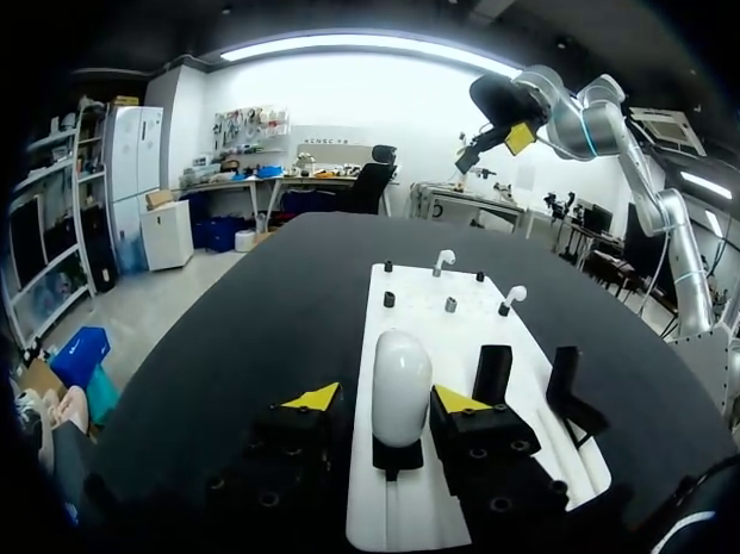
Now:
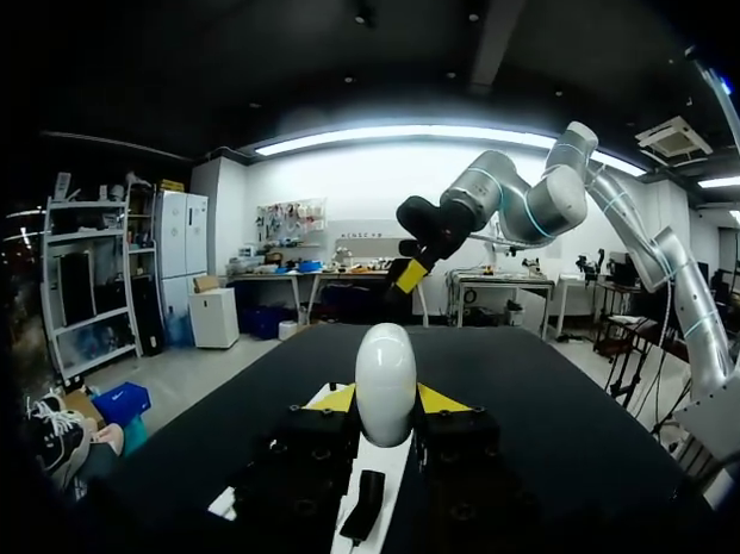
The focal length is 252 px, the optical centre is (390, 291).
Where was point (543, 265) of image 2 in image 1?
[515, 192]
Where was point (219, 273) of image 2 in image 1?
[173, 186]
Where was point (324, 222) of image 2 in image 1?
[288, 126]
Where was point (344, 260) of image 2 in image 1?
[306, 166]
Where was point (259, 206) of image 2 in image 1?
[217, 113]
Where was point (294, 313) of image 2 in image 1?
[252, 222]
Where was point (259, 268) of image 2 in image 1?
[215, 177]
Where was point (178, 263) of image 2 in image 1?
[129, 183]
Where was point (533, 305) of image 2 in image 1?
[498, 229]
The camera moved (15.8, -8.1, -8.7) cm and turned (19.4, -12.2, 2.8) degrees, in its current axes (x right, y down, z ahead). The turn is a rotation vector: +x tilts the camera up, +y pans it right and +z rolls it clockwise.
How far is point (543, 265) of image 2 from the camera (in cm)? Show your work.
Same point in image 1: (515, 192)
Lens distortion: too large to triangulate
Depth by eye ≈ 231.9 cm
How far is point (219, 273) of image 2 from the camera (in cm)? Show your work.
Same point in image 1: (173, 186)
Lens distortion: too large to triangulate
Depth by eye ≈ 295.8 cm
